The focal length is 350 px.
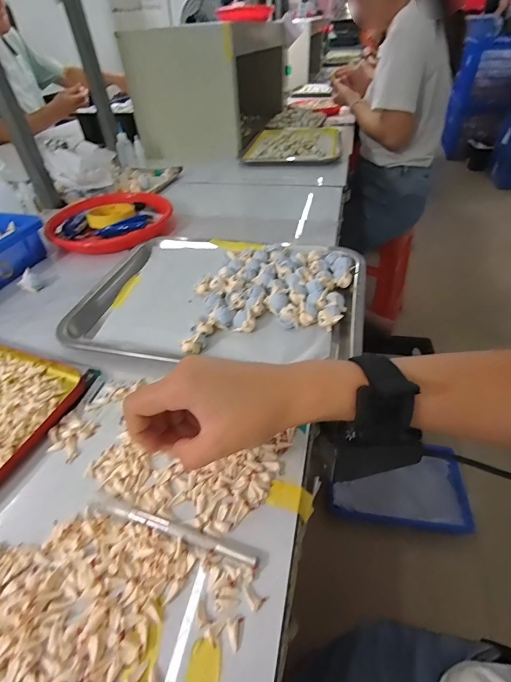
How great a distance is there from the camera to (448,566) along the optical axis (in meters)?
0.88

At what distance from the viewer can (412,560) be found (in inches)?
35.48

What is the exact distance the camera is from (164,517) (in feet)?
0.88

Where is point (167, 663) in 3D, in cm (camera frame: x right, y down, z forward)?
(-5.3, 19.4, 21.1)

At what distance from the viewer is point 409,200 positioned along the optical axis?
1105mm

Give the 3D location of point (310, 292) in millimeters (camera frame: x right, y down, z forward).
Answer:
(69, -60, 438)

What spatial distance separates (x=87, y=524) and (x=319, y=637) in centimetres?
79.7

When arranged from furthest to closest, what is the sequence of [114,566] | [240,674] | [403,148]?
[403,148] > [114,566] > [240,674]

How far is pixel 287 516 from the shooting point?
0.881 ft

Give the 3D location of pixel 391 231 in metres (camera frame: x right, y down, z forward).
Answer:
(0.461, -0.370, 1.189)

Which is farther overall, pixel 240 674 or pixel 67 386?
pixel 67 386

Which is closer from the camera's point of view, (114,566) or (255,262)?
(114,566)

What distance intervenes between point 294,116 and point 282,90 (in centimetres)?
28.9

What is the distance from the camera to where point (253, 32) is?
1.14 meters

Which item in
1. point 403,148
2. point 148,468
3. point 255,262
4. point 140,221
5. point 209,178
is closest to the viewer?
point 148,468

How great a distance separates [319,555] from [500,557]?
0.44 m

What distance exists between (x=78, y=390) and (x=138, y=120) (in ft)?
2.92

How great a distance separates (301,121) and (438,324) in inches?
39.52

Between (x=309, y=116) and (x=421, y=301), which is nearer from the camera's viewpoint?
(x=309, y=116)

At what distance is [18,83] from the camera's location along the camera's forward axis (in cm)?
132.0

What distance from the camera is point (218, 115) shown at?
3.020 ft

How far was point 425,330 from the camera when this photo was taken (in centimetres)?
156.1

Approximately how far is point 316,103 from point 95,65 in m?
0.88
